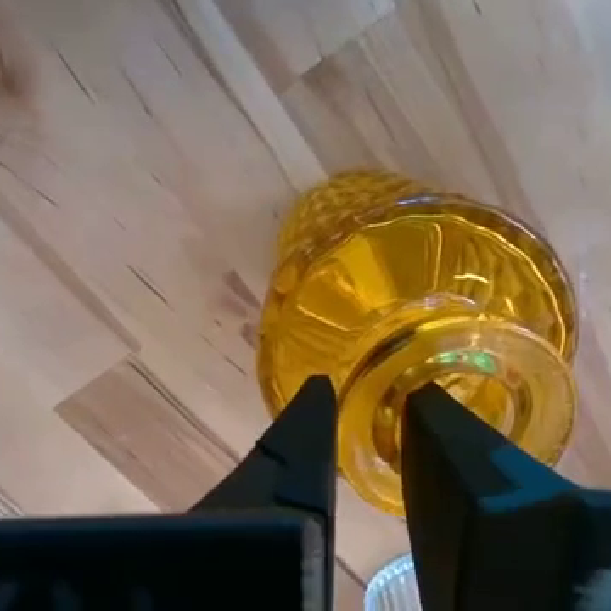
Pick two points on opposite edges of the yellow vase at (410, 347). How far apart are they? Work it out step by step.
Actual size ≈ 6.7 cm
Endpoints: (262, 315), (572, 382)
Apparent size = √((572 − 262)² + (382 − 315)²) = 317 px
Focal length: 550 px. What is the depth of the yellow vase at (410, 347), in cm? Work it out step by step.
Distance from the camera = focal length × actual size / apparent size = 550 × 6.7 / 317 = 11.6 cm
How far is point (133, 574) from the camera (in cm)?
3.6
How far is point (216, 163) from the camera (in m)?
0.176
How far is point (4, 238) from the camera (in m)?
0.180
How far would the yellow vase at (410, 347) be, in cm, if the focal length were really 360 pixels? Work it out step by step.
Distance from the camera = focal length × actual size / apparent size = 360 × 6.7 / 317 = 7.6 cm
